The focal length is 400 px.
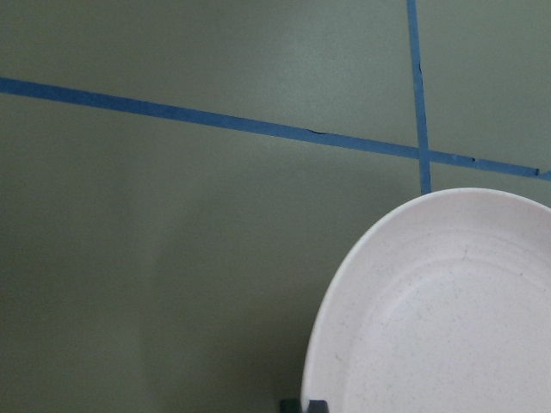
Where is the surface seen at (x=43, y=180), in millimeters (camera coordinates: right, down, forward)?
(-140, -17, 240)

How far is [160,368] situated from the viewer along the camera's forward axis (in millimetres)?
237

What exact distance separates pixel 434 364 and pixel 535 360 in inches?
2.63

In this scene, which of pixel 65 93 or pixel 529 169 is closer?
pixel 65 93

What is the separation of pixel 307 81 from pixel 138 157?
14.3 cm

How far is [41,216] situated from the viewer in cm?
23.6

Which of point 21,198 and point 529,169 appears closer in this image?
point 21,198

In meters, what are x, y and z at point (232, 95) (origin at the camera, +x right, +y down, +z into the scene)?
(-0.031, -0.082, 0.290)

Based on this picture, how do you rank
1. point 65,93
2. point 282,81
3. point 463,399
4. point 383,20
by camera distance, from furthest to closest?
1. point 383,20
2. point 282,81
3. point 65,93
4. point 463,399

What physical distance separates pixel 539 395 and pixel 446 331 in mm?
68

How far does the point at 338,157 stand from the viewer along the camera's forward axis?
30.6cm

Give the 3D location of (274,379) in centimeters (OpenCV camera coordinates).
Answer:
(-0.1, 10.9, 25.5)

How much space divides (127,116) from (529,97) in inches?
14.53

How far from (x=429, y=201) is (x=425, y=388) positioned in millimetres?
95

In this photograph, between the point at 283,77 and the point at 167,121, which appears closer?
the point at 167,121

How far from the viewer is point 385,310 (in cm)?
20.5

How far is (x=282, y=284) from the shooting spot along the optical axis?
0.889 feet

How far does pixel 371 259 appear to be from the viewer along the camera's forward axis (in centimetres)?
19.4

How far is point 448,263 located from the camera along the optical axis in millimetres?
221

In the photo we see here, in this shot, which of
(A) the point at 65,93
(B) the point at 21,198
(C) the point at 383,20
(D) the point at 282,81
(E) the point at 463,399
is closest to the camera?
(E) the point at 463,399

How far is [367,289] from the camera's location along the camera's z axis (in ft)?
0.645

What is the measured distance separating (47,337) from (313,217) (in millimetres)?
181

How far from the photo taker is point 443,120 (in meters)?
0.347
